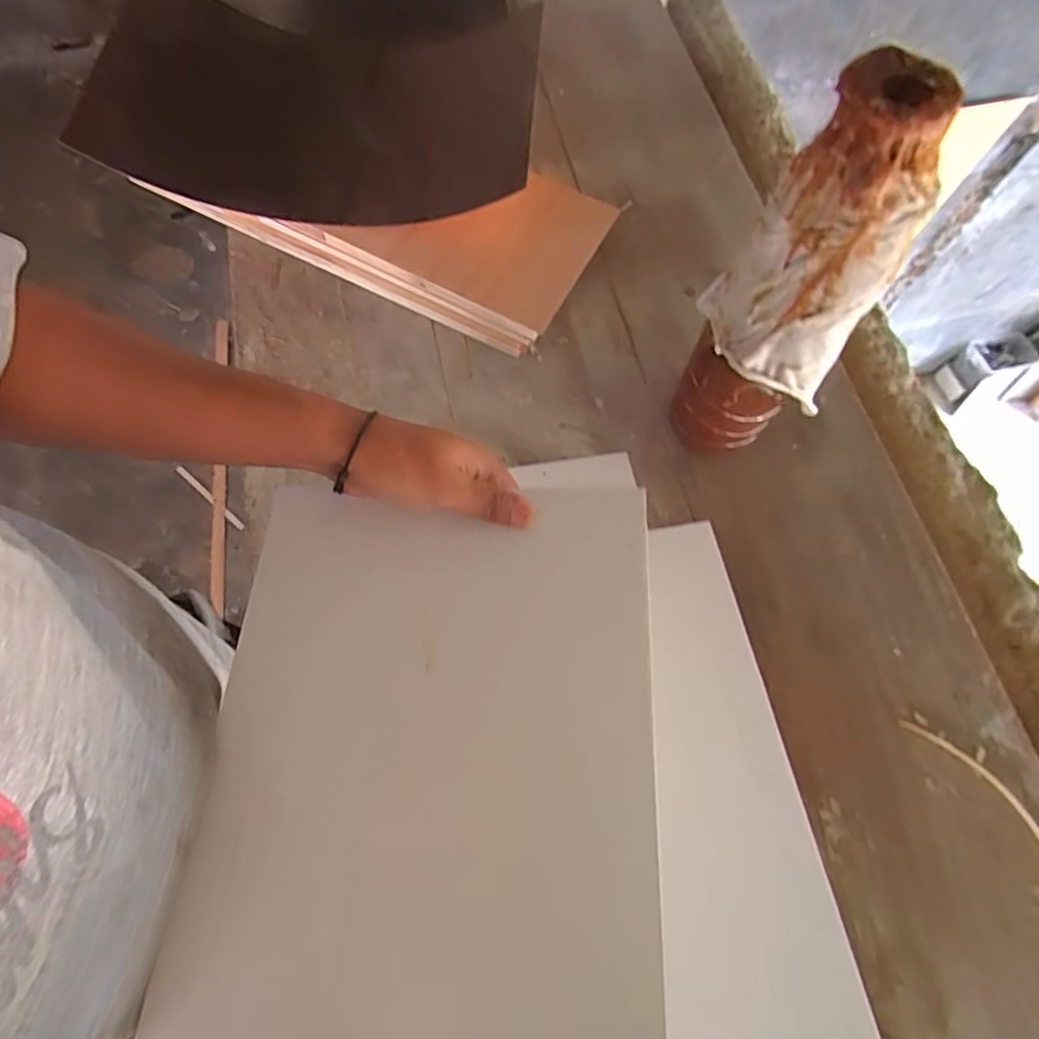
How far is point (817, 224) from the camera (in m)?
0.369
